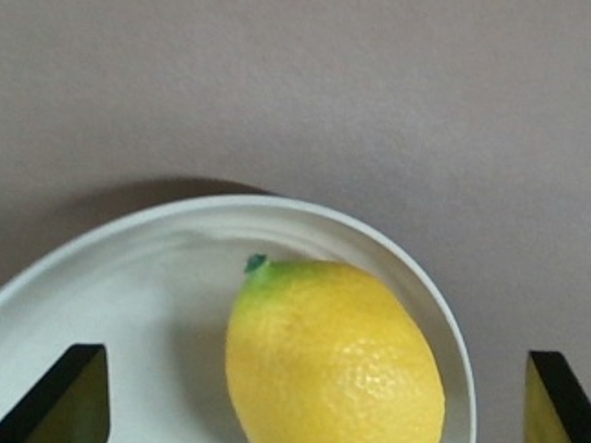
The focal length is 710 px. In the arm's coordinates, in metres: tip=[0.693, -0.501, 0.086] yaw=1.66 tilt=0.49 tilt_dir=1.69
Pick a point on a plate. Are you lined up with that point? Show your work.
Plate: pixel (147, 286)
Spot straight below the gripper: (260, 329)
Error right in the picture: about -0.023 m
Error up in the picture: about 0.005 m
Picture right, in the arm's axes = (cos(yaw), sin(yaw)) = (cos(1.66), sin(1.66)) = (-0.089, 0.996)
Picture up, in the arm's axes = (-sin(yaw), cos(yaw)) = (-0.996, -0.089)
Move = error right * picture right + error up * picture up = -0.023 * (-0.089, 0.996) + 0.005 * (-0.996, -0.089) = (-0.003, -0.023) m
Target = tip + move = (0.693, -0.501) + (-0.003, -0.023) = (0.690, -0.524) m
Distance to move = sqrt((-0.003)^2 + (-0.023)^2) = 0.023 m
Lined up (within 0.02 m)? 0.023 >= 0.02, so no
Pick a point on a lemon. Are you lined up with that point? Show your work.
Lemon: pixel (333, 383)
Spot straight below the gripper: (260, 329)
Error right in the picture: about 0.015 m
Error up in the picture: about -0.012 m
Picture right, in the arm's axes = (cos(yaw), sin(yaw)) = (cos(1.66), sin(1.66)) = (-0.089, 0.996)
Picture up, in the arm's axes = (-sin(yaw), cos(yaw)) = (-0.996, -0.089)
Move = error right * picture right + error up * picture up = 0.015 * (-0.089, 0.996) + (-0.012) * (-0.996, -0.089) = (0.011, 0.016) m
Target = tip + move = (0.693, -0.501) + (0.011, 0.016) = (0.704, -0.485) m
Distance to move = sqrt(0.011^2 + 0.016^2) = 0.019 m
Lined up (within 0.02 m)? 0.019 < 0.02, so yes
